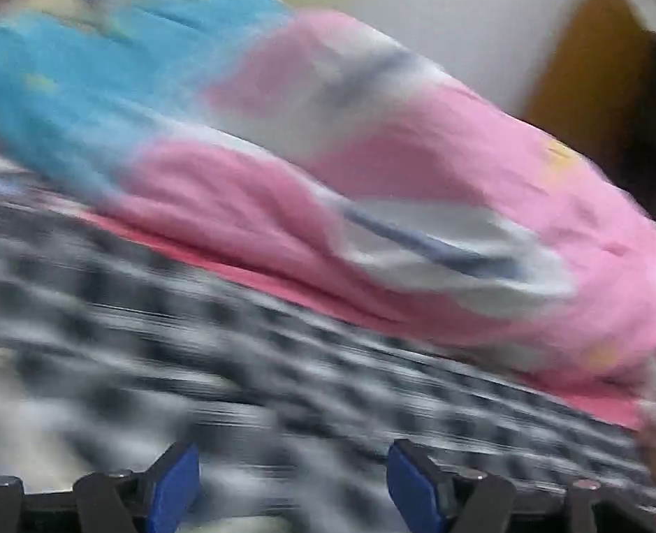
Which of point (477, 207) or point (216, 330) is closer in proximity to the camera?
point (216, 330)

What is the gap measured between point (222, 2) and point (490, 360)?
2.800 ft

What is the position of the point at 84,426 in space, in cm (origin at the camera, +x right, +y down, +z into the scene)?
(-13.8, 8.8, 26.2)

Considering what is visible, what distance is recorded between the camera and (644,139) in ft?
7.88

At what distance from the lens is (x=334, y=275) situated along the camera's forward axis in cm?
61.0

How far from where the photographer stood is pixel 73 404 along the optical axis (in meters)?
0.27

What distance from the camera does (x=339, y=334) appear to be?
558 mm

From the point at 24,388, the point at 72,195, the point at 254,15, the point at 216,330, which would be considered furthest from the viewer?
the point at 254,15

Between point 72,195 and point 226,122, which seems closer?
point 72,195

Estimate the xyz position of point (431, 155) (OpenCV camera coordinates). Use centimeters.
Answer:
(12.1, -13.1, 59.5)

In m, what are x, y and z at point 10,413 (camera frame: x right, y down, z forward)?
(-0.175, 0.077, 0.241)

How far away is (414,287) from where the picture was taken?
59.9cm

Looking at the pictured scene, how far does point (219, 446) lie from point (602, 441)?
0.61 meters

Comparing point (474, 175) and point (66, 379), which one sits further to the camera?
point (474, 175)

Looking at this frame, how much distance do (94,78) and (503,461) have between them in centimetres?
76.8

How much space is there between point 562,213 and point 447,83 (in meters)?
0.23

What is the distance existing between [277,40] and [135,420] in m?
0.61

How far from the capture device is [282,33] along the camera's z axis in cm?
72.1

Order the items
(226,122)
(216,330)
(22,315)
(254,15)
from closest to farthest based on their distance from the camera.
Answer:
1. (22,315)
2. (216,330)
3. (226,122)
4. (254,15)

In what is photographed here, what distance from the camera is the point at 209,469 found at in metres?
0.28

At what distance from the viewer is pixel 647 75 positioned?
97.31 inches

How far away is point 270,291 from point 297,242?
0.225 ft

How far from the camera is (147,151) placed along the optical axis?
569 mm
